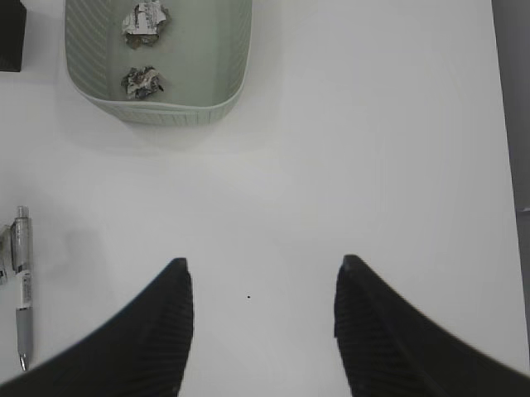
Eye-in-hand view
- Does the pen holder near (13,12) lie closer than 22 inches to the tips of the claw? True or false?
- True.
